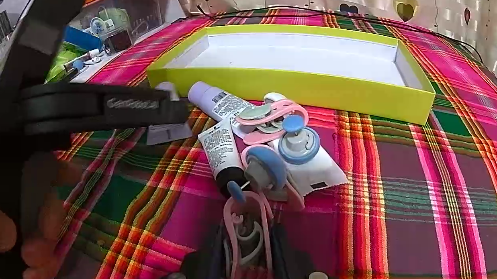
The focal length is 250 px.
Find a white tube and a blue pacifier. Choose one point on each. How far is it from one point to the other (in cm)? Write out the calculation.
White tube: at (217, 102), depth ≈ 17.9 cm
Blue pacifier: at (299, 144), depth ≈ 14.5 cm
Offset across the image ≈ 6.4 cm
Depth offset = 17.9 − 14.5 = 3.4 cm
Distance = √(offset across the image² + depth offset²) = √(6.4² + 3.4²) = 7.2 cm
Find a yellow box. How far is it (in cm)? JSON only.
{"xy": [335, 68], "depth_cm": 24.7}
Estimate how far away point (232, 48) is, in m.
0.313
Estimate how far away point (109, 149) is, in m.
0.195
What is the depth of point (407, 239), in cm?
11.5
